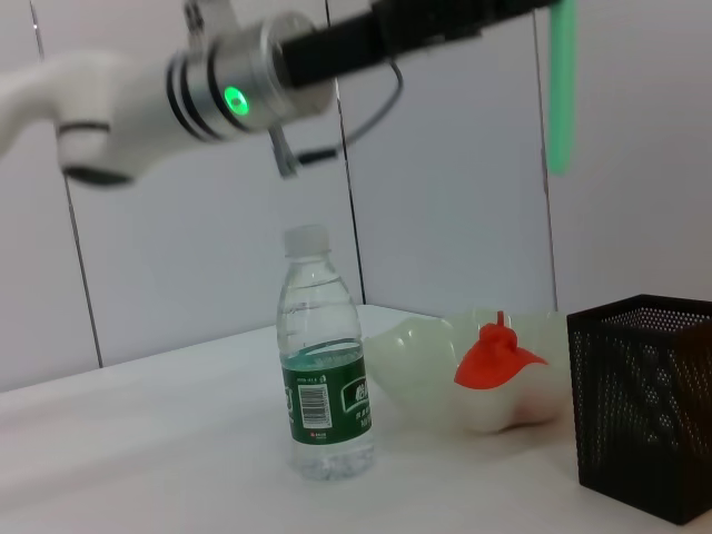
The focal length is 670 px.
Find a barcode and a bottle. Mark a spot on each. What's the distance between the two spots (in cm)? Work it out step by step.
Barcode: pixel (313, 395), depth ~ 46.0 cm
Bottle: pixel (317, 319), depth ~ 46.0 cm
Difference across the image ~ 5.2 cm
Depth difference = 46.0 - 46.0 = 0.0 cm
Distance = sqrt(difference across the image**2 + depth difference**2) = sqrt(5.2**2 + 0.0**2) = 5.2 cm
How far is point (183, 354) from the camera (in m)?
0.89
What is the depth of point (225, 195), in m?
0.95
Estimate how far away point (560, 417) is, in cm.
53.1
